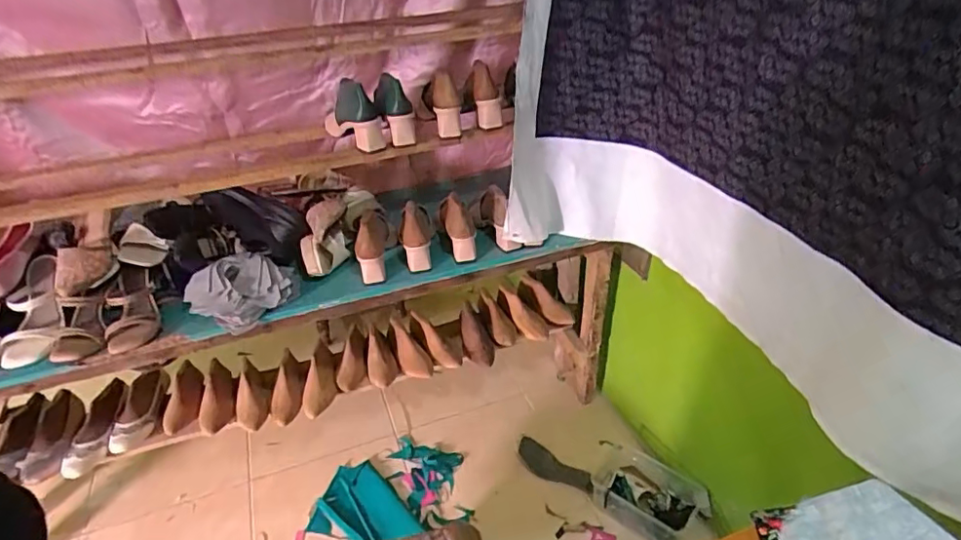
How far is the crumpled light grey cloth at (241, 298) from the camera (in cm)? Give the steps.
Endpoints: (191, 313), (267, 257)
Actual span ≈ 18.8 cm
Span in the image = √((267 - 191)² + (313 - 257)²) = 94 px
Focal length ≈ 550 px
Depth = focal length × actual span / span in the image = 550 × 18.8 / 94 = 110.0 cm
